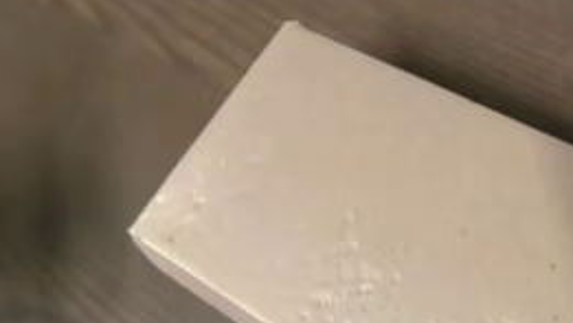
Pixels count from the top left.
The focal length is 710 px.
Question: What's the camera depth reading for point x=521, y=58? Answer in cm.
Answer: 43.6 cm.

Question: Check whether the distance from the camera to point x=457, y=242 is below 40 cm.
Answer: Yes.

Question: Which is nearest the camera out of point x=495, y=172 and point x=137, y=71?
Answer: Point x=495, y=172.

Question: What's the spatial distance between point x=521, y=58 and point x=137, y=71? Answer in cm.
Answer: 26.6 cm.

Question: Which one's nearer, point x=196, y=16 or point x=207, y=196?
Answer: Point x=207, y=196.

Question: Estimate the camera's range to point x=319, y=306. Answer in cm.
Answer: 29.9 cm.

